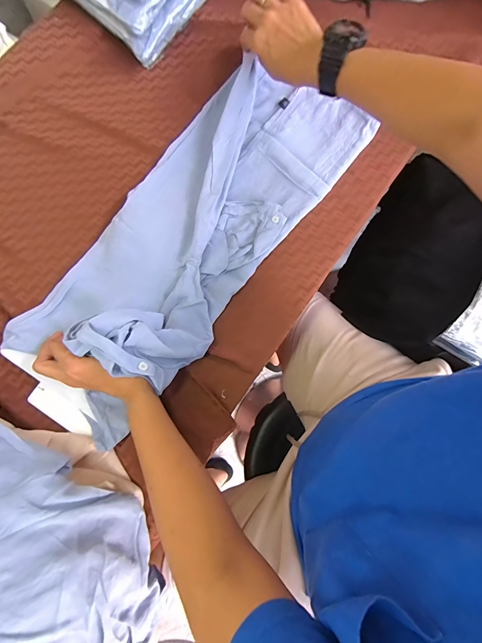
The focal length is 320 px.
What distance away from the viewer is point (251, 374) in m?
0.450

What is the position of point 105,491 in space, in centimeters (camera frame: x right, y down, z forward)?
(-15.5, 19.6, 36.6)

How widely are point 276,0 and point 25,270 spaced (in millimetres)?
491

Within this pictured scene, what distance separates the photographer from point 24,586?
11.47 inches

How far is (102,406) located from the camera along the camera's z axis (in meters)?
0.428

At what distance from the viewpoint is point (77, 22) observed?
54.1 centimetres

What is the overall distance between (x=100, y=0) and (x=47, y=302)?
446 mm

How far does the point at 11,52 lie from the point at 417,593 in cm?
84.8

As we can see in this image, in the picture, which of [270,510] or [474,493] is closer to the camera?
[474,493]

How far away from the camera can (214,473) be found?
0.915m

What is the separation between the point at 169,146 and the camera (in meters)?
0.522

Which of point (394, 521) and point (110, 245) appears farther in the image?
point (110, 245)

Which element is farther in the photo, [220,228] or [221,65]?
[221,65]

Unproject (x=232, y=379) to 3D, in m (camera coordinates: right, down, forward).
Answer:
(-0.012, 0.081, 0.449)

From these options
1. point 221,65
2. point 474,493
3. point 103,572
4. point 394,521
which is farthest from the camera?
point 221,65

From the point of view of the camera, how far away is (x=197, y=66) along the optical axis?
1.859ft

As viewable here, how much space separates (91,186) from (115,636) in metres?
0.573

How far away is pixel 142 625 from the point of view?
34.5cm

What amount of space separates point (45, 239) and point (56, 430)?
0.279 meters

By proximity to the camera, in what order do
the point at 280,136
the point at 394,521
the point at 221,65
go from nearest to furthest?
the point at 394,521
the point at 280,136
the point at 221,65

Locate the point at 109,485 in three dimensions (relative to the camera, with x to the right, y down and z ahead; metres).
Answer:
(-0.156, 0.195, 0.379)

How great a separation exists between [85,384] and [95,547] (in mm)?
175

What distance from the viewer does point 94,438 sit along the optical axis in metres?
0.420
